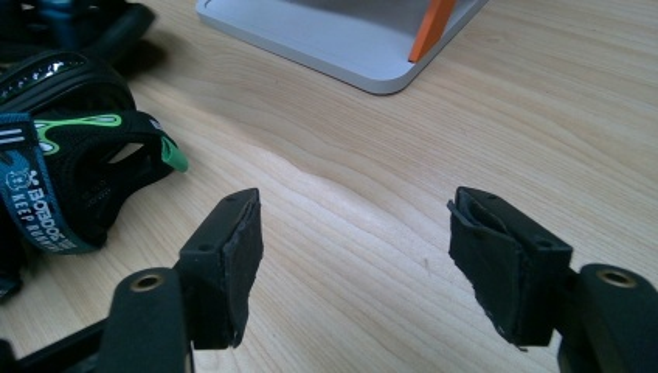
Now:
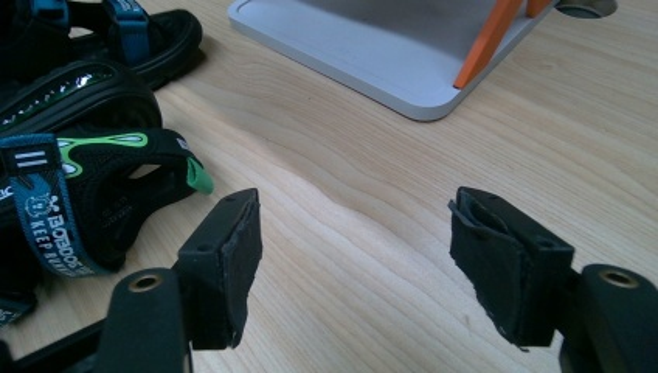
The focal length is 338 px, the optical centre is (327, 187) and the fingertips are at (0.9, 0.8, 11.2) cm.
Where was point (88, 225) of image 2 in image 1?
[68, 198]
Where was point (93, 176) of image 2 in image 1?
[70, 153]
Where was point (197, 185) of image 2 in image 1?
[172, 162]
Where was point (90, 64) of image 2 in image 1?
[61, 53]
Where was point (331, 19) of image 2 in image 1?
[294, 8]
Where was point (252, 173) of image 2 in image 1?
[224, 151]
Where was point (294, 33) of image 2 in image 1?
[260, 23]
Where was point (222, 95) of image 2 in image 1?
[194, 84]
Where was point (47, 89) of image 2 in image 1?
[20, 76]
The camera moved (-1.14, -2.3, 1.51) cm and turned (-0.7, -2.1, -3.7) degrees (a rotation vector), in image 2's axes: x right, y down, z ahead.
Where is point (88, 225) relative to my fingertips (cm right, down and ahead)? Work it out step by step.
In image 1: (68, 198)
Lens distortion: small
Without the rotation = (68, 198) rotated by (0.7, 2.1, 3.7) degrees = (87, 178)
Parallax in y = 178 - 225 = -47 px
Pixels from centre = 178 - 187 = -9 px
Depth = (focal length × move down - pixels from centre × move ahead) / parallax = (338 × (-2.3) - (-9) × 1.51) / (-47) = (-777.4 - (-13.59)) / (-47) = -763.81 / (-47) = 16.3 cm
Right of the camera = (x - centre x) × depth / focal length = (88 - 327) × 16.3 / 338 = -11.5 cm
Down from the camera = (y - centre y) × depth / focal length = (225 - 187) × 16.3 / 338 = 1.8 cm
From the fingertips = (right, down, depth) - fingertips = (-11.5, 1.8, 16.3) - (0.9, 0.8, 11.2) = (-12.4, 1.0, 5.1) cm
If I closed now, would that point be between the fingertips? no
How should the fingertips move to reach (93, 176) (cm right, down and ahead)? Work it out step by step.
In image 1: (70, 153)
Lens distortion: small
Without the rotation = (70, 153) rotated by (0.7, 2.1, 3.7) degrees = (91, 134)
Parallax in y = 134 - 176 = -42 px
Pixels from centre = 134 - 187 = -53 px
Depth = (focal length × move down - pixels from centre × move ahead) / parallax = (338 × (-2.3) - (-53) × 1.51) / (-42) = (-777.4 - (-80.03)) / (-42) = -697.37 / (-42) = 16.6 cm
Right of the camera = (x - centre x) × depth / focal length = (93 - 327) × 16.6 / 338 = -11.5 cm
Down from the camera = (y - centre y) × depth / focal length = (176 - 187) × 16.6 / 338 = -0.5 cm
From the fingertips = (right, down, depth) - fingertips = (-11.5, -0.5, 16.6) - (0.9, 0.8, 11.2) = (-12.4, -1.3, 5.4) cm
If I closed now, would that point be between the fingertips? no
